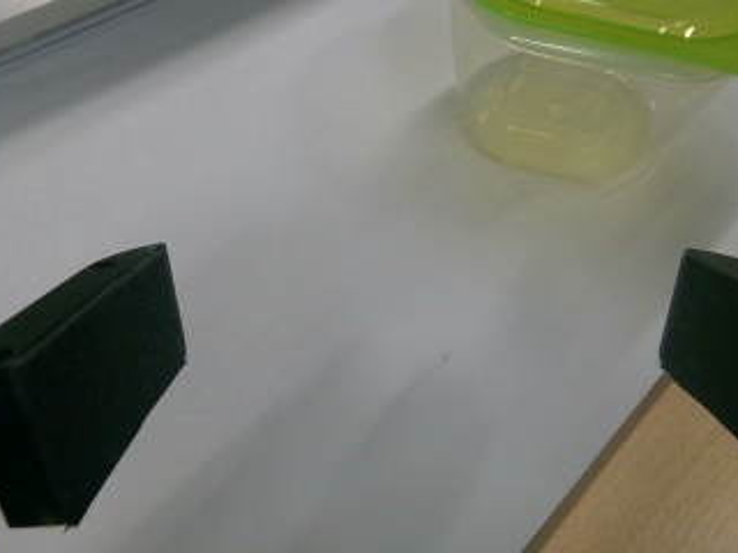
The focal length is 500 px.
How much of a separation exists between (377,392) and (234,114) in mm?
120

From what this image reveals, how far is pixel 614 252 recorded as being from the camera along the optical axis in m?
0.157

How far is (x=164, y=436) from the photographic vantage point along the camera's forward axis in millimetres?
128

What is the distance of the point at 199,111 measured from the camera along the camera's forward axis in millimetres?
190

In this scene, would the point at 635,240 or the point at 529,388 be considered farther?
the point at 635,240

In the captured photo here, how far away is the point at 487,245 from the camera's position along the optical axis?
6.24 inches

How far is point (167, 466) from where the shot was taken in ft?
0.407

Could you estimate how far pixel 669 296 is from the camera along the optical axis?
5.85 inches

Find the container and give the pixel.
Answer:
[603,79]

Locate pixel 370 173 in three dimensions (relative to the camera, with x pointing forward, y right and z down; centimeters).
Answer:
(17.4, 0.1, -3.6)

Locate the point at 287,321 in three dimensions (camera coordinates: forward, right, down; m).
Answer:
(0.144, -0.023, 0.013)

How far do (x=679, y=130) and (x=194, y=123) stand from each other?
18.3cm

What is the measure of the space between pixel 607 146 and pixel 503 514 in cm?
13.5

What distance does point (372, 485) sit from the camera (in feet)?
0.399

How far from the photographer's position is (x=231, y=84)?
0.198 meters

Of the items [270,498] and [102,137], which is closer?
[270,498]

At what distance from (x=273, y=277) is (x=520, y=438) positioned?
0.273ft

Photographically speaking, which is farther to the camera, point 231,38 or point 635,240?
point 231,38
